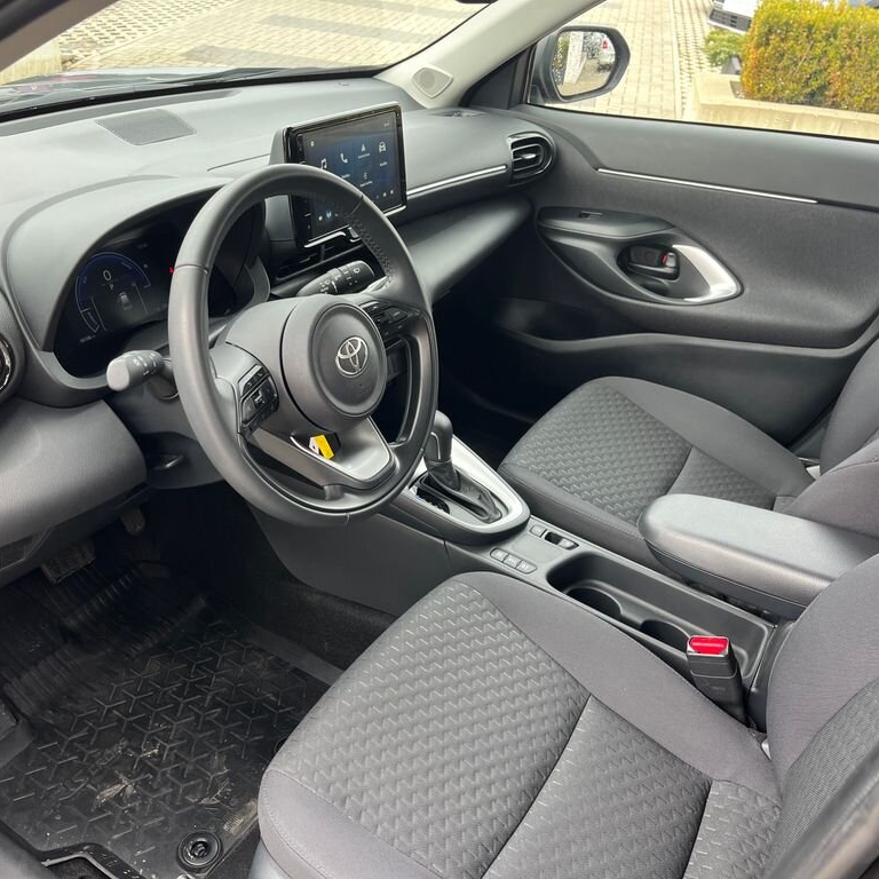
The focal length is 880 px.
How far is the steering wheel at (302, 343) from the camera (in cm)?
91.1
